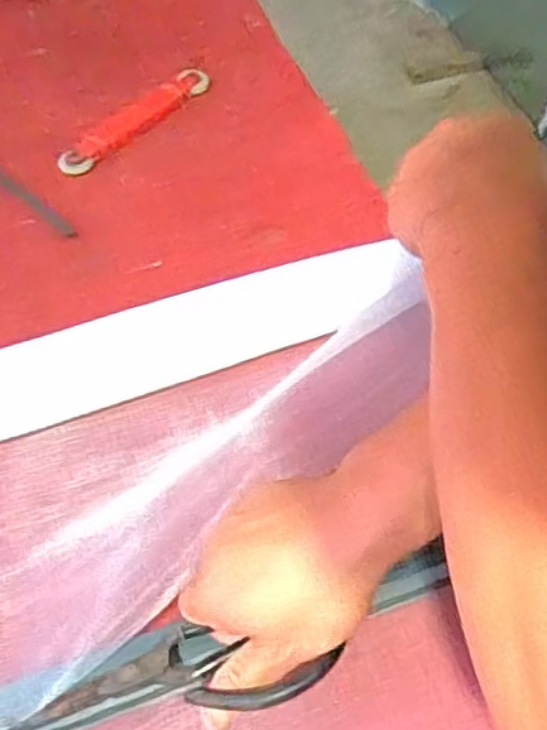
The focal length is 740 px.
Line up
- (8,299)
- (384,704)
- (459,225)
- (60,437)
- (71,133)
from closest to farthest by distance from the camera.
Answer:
1. (459,225)
2. (384,704)
3. (60,437)
4. (8,299)
5. (71,133)

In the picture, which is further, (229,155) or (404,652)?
(229,155)

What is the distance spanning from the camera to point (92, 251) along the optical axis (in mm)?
689

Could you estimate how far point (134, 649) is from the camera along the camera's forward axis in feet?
1.45

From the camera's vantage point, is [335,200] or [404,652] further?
[335,200]

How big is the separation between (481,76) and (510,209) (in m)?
2.26

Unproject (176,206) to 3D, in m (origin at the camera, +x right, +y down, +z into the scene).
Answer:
(-0.092, -0.149, 0.714)

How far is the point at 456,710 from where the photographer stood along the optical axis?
0.45 m

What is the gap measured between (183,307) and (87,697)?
11.42 inches

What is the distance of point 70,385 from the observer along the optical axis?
1.863 ft

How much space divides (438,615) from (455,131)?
0.30 m

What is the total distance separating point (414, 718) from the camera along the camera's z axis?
0.45 meters

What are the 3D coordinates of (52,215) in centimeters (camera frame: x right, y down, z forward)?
(-20.8, -14.0, 70.7)

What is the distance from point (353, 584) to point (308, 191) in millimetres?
463

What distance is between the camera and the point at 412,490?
36.0cm

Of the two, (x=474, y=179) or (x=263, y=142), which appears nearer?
(x=474, y=179)

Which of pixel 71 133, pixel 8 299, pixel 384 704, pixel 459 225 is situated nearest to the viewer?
pixel 459 225

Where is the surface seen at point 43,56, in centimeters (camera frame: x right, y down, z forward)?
(-25.8, -34.4, 85.3)

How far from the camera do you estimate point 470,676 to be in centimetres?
46.4

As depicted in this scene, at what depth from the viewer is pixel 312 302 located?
1.980ft

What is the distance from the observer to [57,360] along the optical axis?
0.57 meters

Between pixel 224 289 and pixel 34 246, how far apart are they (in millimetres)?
208

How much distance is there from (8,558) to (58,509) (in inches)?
1.91
